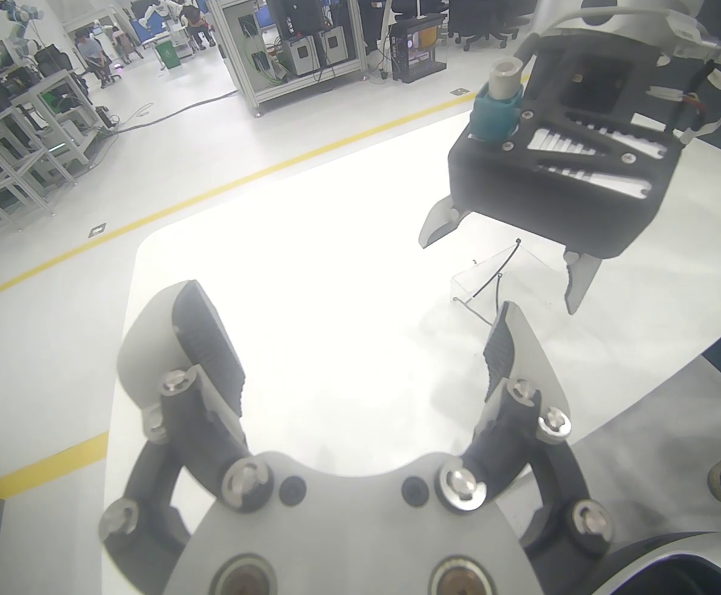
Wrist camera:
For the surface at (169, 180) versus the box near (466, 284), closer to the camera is the box near (466, 284).
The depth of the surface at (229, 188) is 2.01 m.
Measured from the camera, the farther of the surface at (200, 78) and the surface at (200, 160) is the surface at (200, 78).
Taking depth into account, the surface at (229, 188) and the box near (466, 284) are 2.11 m apart.
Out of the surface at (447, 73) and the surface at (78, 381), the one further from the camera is the surface at (447, 73).
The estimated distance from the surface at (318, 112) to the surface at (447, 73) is 1.30 m.
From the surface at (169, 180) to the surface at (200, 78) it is 3.43 m.
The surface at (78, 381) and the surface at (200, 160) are 1.94 m apart.
